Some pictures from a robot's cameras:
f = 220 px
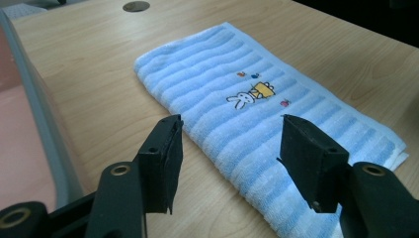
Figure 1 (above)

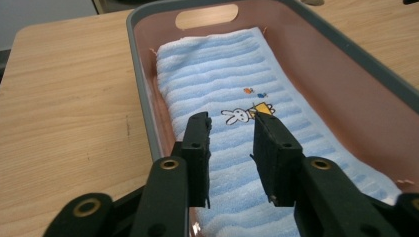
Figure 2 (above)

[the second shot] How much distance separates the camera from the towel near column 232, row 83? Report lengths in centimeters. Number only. 25.5
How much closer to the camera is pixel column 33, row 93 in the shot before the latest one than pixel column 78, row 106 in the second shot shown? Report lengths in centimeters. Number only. 14.5
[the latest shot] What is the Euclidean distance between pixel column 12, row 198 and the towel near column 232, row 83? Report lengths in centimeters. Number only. 24.3
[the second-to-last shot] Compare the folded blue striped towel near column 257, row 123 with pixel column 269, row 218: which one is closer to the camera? pixel column 269, row 218
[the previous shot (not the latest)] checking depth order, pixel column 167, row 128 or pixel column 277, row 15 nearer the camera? pixel column 167, row 128
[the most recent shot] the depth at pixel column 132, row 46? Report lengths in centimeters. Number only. 19.0
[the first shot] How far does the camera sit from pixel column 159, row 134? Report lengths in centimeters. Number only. 8.4
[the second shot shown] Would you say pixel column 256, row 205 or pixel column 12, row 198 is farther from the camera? pixel column 12, row 198
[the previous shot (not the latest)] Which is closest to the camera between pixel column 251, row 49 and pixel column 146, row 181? pixel column 146, row 181
